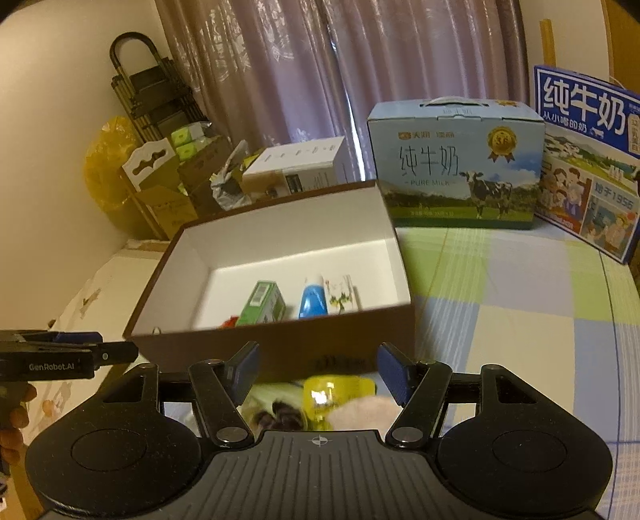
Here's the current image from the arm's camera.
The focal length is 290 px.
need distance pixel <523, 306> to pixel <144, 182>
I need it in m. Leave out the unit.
1.423
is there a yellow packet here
Yes.
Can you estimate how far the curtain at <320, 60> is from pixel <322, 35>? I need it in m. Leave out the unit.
0.128
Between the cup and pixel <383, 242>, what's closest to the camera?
No cup in view.
